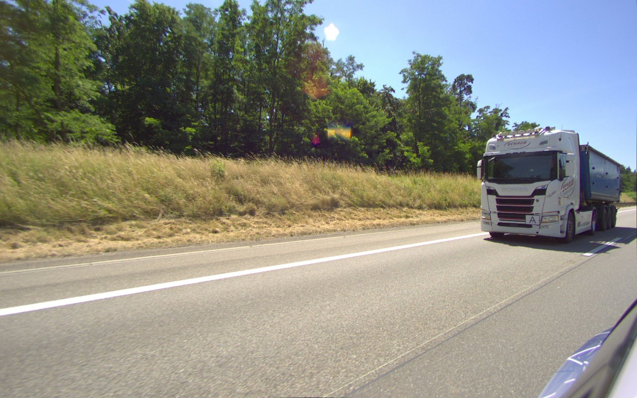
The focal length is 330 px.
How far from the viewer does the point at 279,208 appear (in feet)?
46.0

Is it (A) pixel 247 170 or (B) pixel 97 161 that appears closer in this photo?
(B) pixel 97 161

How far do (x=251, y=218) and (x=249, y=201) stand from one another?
120cm

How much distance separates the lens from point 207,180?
42.9ft

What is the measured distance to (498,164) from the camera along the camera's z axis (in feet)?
41.9

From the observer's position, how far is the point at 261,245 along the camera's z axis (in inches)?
389

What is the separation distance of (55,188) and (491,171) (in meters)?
14.5

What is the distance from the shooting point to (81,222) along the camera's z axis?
9.59m

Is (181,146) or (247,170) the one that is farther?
(181,146)

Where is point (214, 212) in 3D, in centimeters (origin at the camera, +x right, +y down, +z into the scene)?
(-372, 62, 1230)

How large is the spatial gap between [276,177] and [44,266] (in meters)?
10.1

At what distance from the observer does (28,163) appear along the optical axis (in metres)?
10.3

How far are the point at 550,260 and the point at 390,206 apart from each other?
11.2 m

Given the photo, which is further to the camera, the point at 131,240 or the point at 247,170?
the point at 247,170

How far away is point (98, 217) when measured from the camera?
32.5 ft

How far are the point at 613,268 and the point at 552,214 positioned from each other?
389cm

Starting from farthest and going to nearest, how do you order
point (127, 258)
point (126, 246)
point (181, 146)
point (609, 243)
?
point (181, 146)
point (609, 243)
point (126, 246)
point (127, 258)

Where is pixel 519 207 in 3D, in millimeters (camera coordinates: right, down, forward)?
(6928, 406, 11117)

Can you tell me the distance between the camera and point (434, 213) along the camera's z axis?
2013 cm

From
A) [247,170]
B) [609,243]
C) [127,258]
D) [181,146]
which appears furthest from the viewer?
[181,146]

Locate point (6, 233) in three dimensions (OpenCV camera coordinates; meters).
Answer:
(-7.82, 0.95, 8.37)

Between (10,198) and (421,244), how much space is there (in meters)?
11.6

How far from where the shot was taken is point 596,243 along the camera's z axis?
10268 millimetres
